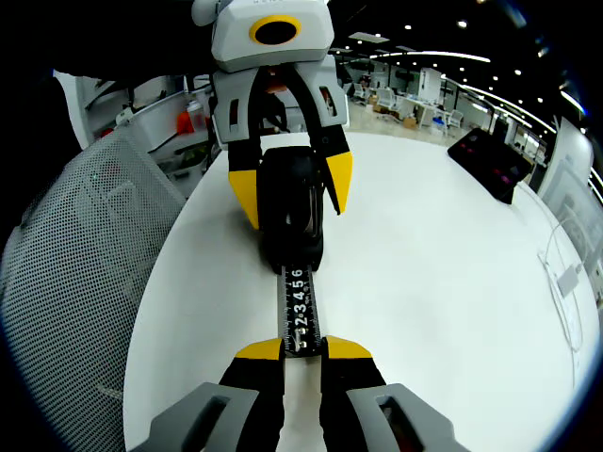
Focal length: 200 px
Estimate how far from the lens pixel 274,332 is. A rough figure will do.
126 mm
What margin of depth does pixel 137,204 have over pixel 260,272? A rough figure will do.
27 mm
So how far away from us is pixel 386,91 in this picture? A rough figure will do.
3354 mm
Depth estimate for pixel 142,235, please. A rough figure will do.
189 mm
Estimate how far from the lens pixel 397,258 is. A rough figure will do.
166 mm
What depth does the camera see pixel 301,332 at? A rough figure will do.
117 mm
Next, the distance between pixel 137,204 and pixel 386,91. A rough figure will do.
5072 mm
